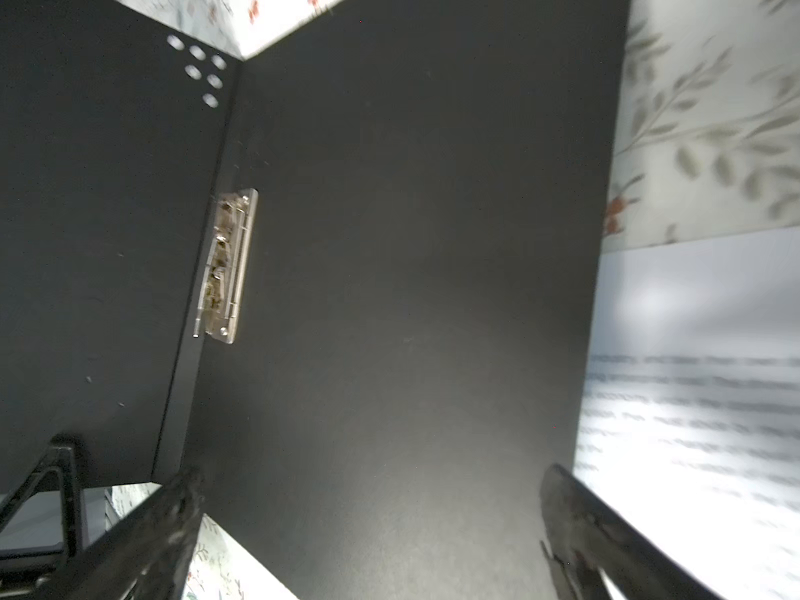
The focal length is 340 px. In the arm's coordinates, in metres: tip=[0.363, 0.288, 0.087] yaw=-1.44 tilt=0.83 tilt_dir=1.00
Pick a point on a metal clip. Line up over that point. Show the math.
Metal clip: at (220, 296)
Going straight down, the gripper lands at: (464, 423)
Offset right in the picture ~ -0.191 m
Offset up in the picture ~ 0.052 m
Picture right, in the arm's axes = (cos(yaw), sin(yaw)) = (cos(-1.44), sin(-1.44)) = (0.130, -0.991)
Picture up, in the arm's axes = (-sin(yaw), cos(yaw)) = (0.991, 0.130)
Move = offset right * picture right + offset up * picture up = -0.191 * (0.130, -0.991) + 0.052 * (0.991, 0.130) = (0.027, 0.196) m
Goal = tip + move = (0.363, 0.288) + (0.027, 0.196) = (0.390, 0.484) m
Length of the move = sqrt(0.027**2 + 0.196**2) = 0.198 m
Lined up before moving (within 0.02 m)? 0.198 >= 0.02, so no
